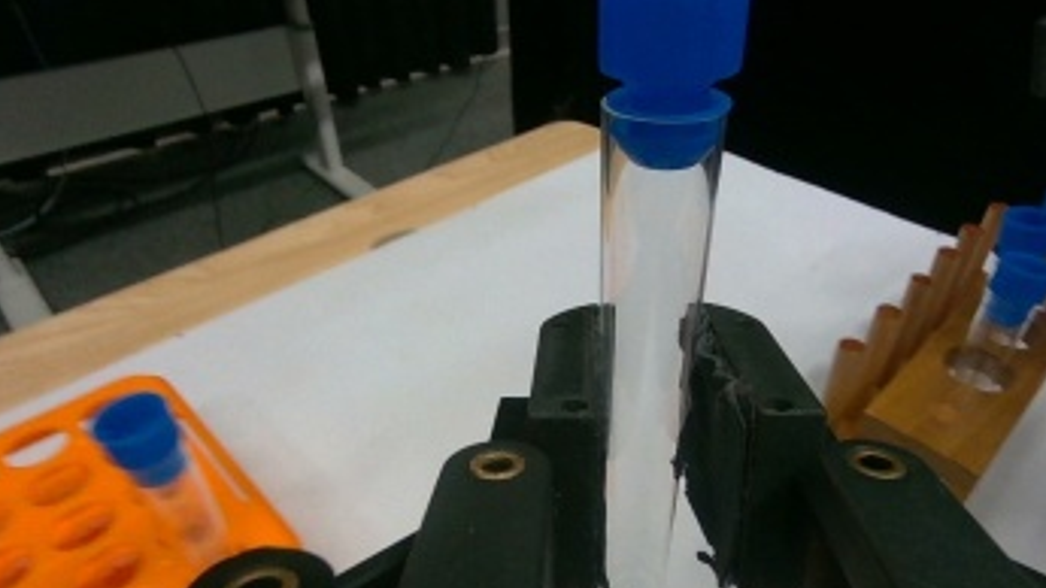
Which of the blue cap at (x=137, y=431) or the blue-capped test tube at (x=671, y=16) would a wiper moving downward from the image's top border reach sooner?
[1] the blue-capped test tube [2] the blue cap
[1] the blue-capped test tube
To shift a zoomed-in viewing window from the blue cap at (x=137, y=431) over to the blue-capped test tube, would the window move right or left?
[1] left [2] right
[2] right
A list of the two items meant to run from right to left was accidentally written left to right. Which item heads that mistaken list, the blue cap at (x=137, y=431) or the blue-capped test tube?
[1] the blue cap [2] the blue-capped test tube
[1] the blue cap
Would it be a mistake to say the blue-capped test tube is farther from the camera than the blue cap at (x=137, y=431)?
[1] yes [2] no
[1] yes
Sorting by position in the frame with the highest in the image listed first, which of the blue-capped test tube or the blue cap at (x=137, y=431) comes first?
[1] the blue-capped test tube [2] the blue cap
[1] the blue-capped test tube
